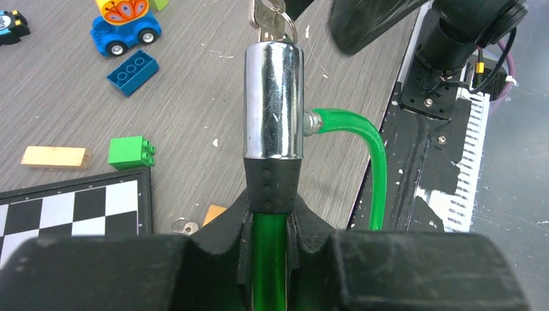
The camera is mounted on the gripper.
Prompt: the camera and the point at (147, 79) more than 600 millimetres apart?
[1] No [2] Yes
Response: 1

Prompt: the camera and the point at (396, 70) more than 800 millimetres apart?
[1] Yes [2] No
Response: 2

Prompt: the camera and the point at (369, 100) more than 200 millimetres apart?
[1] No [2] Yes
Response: 2

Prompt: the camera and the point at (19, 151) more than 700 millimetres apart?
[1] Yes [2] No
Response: 2

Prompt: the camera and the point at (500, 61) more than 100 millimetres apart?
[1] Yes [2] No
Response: 1

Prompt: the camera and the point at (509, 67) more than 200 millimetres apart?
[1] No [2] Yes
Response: 2

